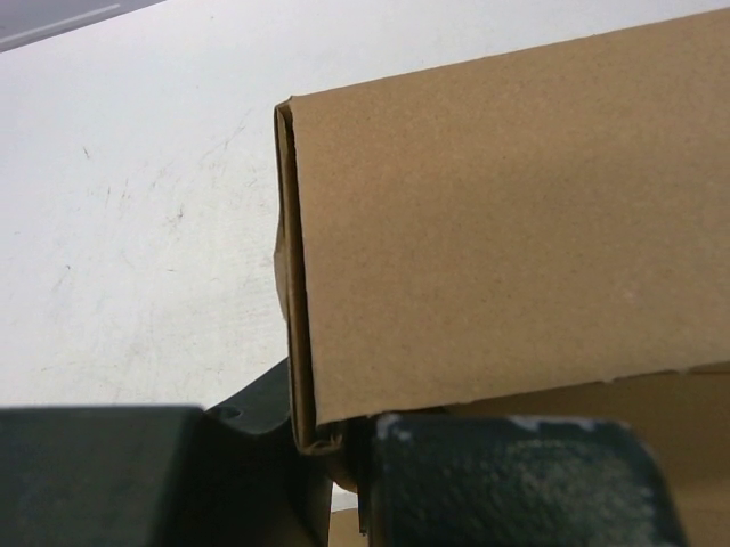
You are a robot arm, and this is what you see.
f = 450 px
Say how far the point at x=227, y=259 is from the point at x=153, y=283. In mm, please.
57mm
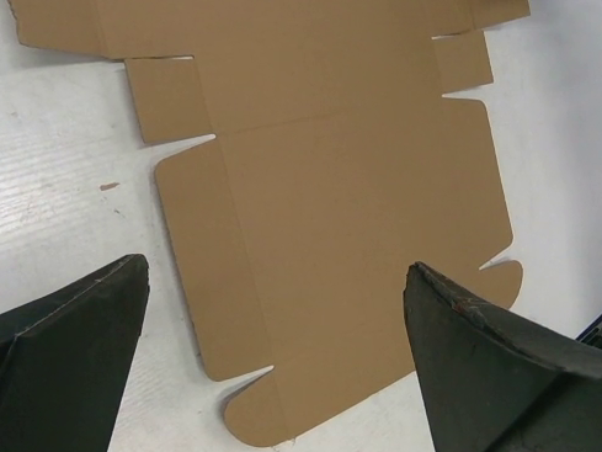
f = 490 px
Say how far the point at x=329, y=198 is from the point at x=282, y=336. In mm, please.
119mm
